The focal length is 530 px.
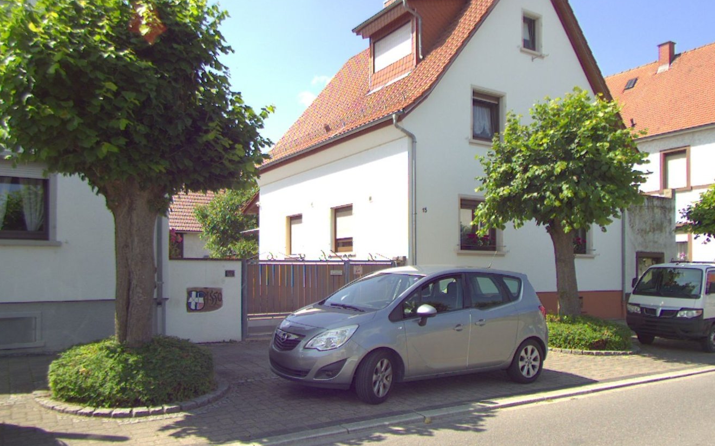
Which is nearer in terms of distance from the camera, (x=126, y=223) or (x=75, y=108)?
(x=75, y=108)

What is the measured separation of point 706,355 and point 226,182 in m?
9.18

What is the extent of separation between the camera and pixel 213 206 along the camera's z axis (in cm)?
2884

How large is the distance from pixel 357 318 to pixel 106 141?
3.33m

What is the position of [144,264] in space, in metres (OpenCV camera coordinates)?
(-2.59, 0.48, 6.24)

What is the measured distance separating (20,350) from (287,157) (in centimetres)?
1123

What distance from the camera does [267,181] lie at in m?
20.0

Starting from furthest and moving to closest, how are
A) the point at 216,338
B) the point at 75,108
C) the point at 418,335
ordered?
the point at 216,338 → the point at 418,335 → the point at 75,108

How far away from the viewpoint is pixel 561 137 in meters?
10.7

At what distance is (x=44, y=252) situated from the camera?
8.57m

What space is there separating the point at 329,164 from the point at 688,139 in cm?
1658

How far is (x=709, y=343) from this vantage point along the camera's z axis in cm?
1167

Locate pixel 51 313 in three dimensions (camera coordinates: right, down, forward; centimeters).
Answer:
(-524, 147, 860)

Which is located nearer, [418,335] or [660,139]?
[418,335]

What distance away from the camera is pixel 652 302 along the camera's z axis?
11.4m

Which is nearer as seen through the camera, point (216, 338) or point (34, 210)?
point (34, 210)

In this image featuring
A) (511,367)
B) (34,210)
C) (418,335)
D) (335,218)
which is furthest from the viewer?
(335,218)

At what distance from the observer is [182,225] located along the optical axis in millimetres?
37836

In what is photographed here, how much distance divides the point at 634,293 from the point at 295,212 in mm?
10442

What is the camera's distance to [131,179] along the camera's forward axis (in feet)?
20.0

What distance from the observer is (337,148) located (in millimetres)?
15718

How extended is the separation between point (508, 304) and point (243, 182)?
3.99 meters

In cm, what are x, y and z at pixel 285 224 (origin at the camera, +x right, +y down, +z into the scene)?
(-257, 5, 1882)
